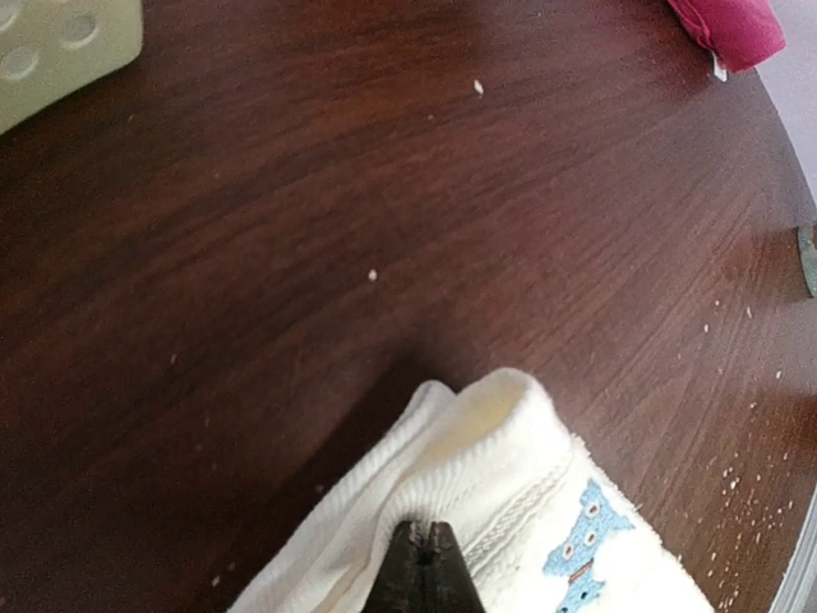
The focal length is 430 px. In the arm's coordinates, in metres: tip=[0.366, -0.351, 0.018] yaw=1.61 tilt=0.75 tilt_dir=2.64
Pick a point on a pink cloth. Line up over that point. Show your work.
Pink cloth: at (742, 31)
Spot straight below the gripper: (410, 533)
Offset right in the image ≈ 0.250 m
Offset up in the image ≈ 0.293 m
Image right, in the arm's axes = (cos(yaw), sin(yaw)) = (cos(1.61), sin(1.61)) = (-0.039, 0.999)
Image up, in the arm's axes = (-sin(yaw), cos(yaw)) = (-0.999, -0.039)
Move = offset right · image right + offset up · image up = 0.250 · (-0.039, 0.999) + 0.293 · (-0.999, -0.039) = (-0.302, 0.238) m
Target = tip + move = (0.366, -0.351) + (-0.302, 0.238) = (0.064, -0.113) m
Length of the move = √((-0.302)² + 0.238²) = 0.385 m
Lined up to begin with (within 0.02 m)? 0.385 ≥ 0.02, so no
